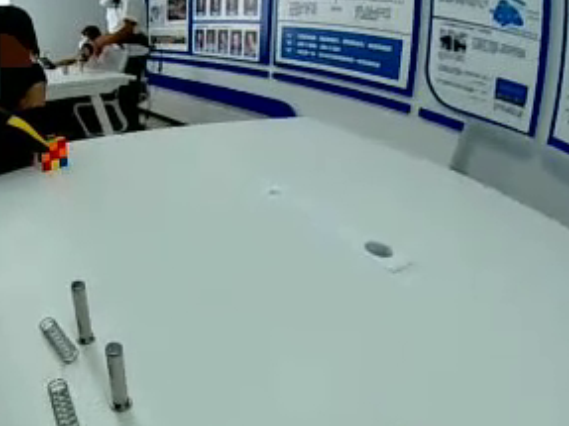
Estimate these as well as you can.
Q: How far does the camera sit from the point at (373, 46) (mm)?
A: Roughly 2385 mm.
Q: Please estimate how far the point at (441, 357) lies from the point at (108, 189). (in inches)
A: Roughly 21.0 in.
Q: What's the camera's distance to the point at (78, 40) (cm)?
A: Roughly 411.5 cm.
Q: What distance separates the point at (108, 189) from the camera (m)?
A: Roughly 0.625 m.
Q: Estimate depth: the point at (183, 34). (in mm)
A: Roughly 3805 mm.
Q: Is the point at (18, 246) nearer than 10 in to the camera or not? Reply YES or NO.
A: NO.
